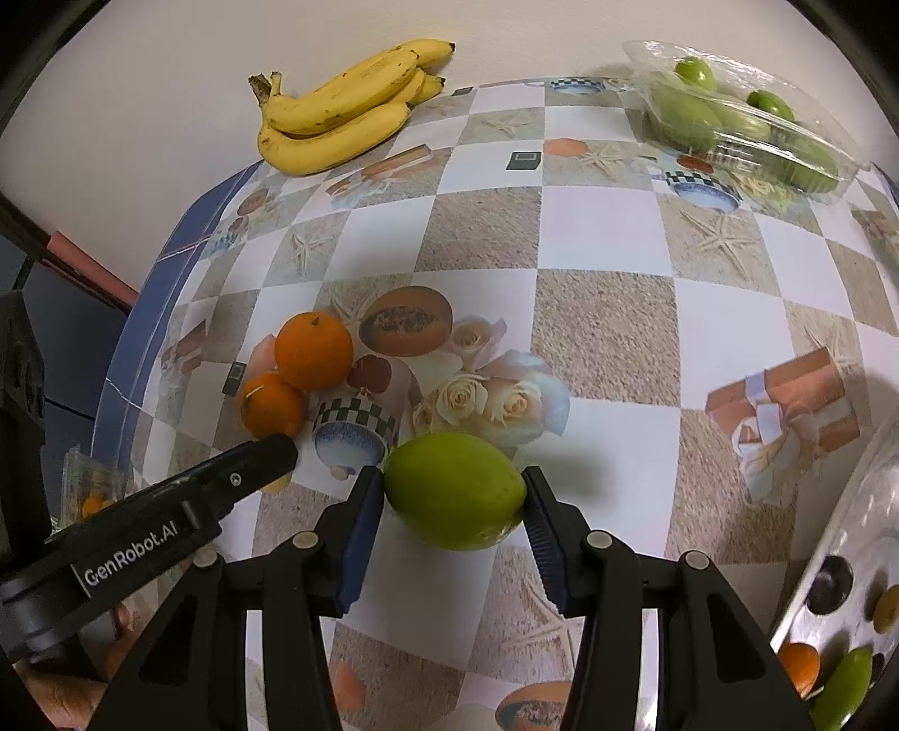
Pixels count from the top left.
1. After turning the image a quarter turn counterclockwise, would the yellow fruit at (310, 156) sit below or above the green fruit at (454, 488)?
below
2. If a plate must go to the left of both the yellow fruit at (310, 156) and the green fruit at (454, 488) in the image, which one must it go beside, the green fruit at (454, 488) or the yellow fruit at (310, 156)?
the yellow fruit
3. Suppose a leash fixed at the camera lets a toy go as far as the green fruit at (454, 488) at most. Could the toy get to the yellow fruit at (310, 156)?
no
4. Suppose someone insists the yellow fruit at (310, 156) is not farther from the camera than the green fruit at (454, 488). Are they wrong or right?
wrong
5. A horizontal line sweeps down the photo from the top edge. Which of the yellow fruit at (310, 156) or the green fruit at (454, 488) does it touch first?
the yellow fruit
